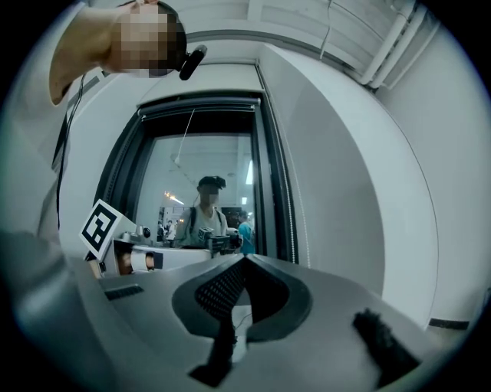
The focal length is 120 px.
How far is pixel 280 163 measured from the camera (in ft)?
1.206

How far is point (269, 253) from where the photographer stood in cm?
32.0

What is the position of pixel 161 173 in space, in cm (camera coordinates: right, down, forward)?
(-48.4, -13.1, 56.6)

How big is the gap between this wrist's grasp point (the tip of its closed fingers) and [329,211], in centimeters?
17.6

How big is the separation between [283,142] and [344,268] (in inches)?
16.06

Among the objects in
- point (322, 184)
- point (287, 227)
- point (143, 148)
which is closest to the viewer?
point (322, 184)

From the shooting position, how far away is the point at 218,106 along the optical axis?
1.588 feet

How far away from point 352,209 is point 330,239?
0.072 meters

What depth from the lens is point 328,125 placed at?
167mm

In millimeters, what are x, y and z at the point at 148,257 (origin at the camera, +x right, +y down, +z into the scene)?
(-118, 74, 104)

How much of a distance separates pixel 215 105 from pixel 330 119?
1.790 ft

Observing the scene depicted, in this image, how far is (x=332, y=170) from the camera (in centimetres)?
17.3

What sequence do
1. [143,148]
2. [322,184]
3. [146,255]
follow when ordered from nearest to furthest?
[146,255] < [322,184] < [143,148]

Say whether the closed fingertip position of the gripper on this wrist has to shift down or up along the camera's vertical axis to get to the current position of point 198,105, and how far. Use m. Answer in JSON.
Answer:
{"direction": "up", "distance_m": 0.511}

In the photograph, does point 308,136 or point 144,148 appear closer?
point 308,136

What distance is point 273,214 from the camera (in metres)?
0.355

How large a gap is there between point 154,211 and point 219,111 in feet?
2.009

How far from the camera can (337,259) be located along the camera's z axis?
15.1 centimetres

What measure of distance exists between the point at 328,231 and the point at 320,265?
7.5 centimetres

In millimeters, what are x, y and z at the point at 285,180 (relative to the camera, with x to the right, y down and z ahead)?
(122, -48, 349)

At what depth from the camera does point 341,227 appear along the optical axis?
0.152 metres

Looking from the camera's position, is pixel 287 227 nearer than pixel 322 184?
No

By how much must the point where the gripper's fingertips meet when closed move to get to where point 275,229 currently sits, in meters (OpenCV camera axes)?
(0.095, 0.049, 0.237)

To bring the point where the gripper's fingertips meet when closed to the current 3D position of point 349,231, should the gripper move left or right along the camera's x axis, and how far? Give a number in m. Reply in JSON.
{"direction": "right", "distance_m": 0.160}

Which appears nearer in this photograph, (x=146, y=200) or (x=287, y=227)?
(x=287, y=227)

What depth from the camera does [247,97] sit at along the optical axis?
496mm

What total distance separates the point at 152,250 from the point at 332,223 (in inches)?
10.70
